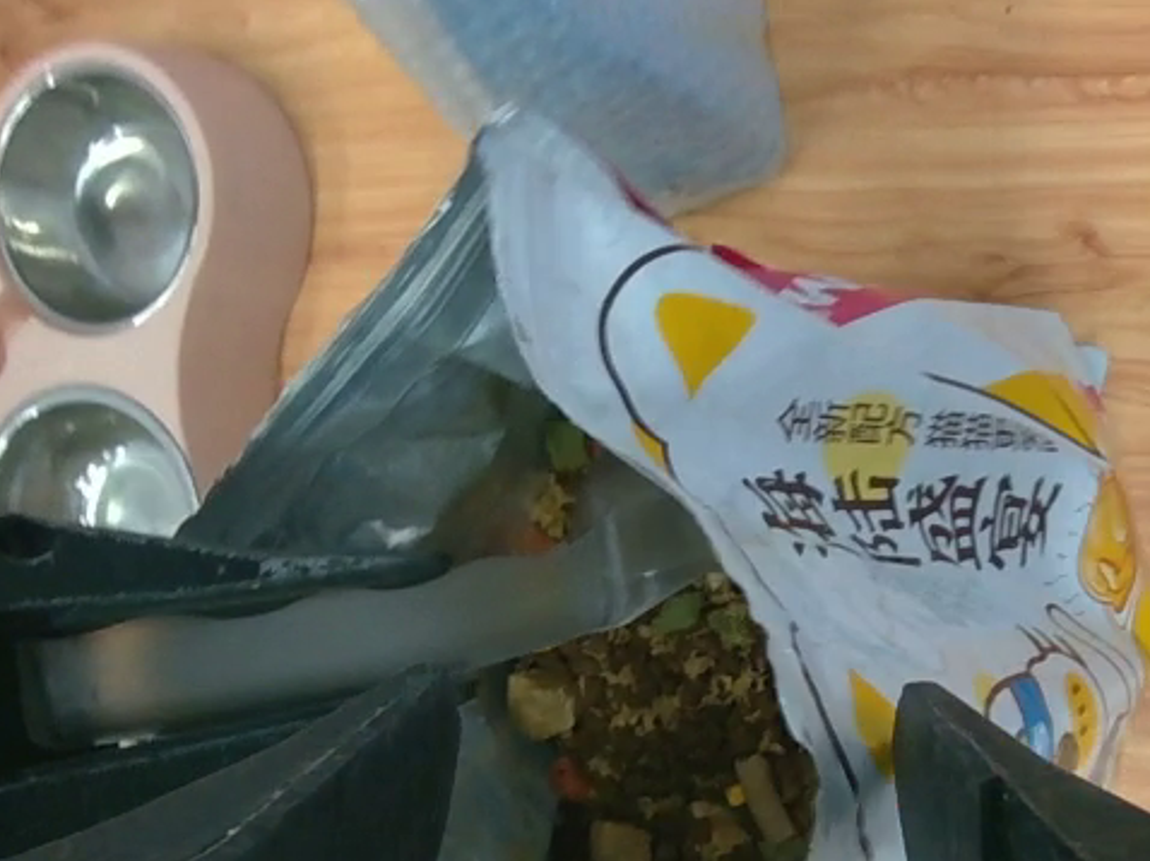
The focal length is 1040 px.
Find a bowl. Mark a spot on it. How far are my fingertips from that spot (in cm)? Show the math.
Where the fingertips would meet: pixel (670, 692), depth ≈ 14.9 cm
Bowl: pixel (95, 169), depth ≈ 49.6 cm
Ahead = object depth − fingertip depth = 49.6 − 14.9 = 34.7 cm
Right of the fingertips ≈ -29.3 cm
Down from the fingertips ≈ -21.0 cm
Straight-line distance = √(ahead² + right² + down²) = √(34.7² + (-29.3)² + (-21.0)²) = 50.0 cm
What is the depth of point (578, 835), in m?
0.33
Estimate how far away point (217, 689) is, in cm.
19.5
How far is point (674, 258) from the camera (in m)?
0.19
